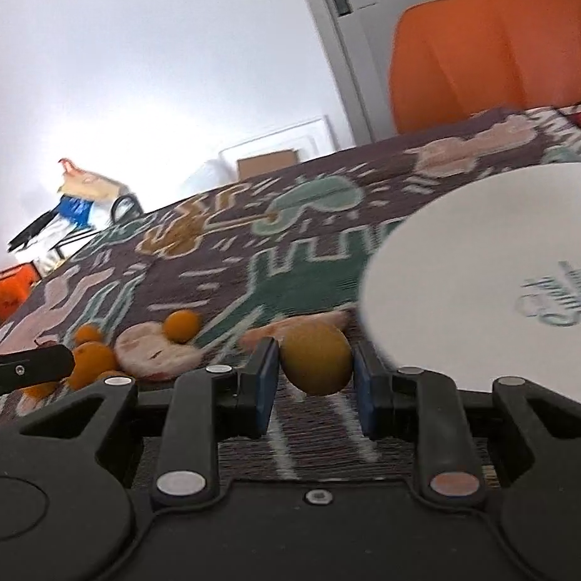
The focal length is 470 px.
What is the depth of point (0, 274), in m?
2.217
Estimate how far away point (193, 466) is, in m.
0.060
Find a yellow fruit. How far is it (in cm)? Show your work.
Location: (314, 353)
Opposite edges: (316, 321), (316, 395)
Span in pixels = 395 - 321 = 74 px
True span: about 2.1 cm
Distance from the camera = focal length * true span / span in pixels = 470 * 2.1 / 74 = 13.3 cm
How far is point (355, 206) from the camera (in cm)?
43.4
